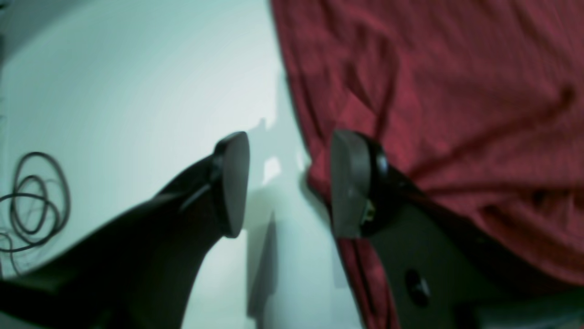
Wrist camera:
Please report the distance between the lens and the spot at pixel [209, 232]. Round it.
9cm.
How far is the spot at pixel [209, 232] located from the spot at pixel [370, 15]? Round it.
15cm.
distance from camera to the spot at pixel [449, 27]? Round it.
14cm.
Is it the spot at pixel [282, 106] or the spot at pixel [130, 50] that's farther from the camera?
The spot at pixel [130, 50].
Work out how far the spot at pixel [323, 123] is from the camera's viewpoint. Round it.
16cm.
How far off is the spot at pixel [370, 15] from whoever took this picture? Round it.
15cm.
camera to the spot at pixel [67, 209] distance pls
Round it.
23cm.
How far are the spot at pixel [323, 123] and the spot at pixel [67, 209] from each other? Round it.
26cm.
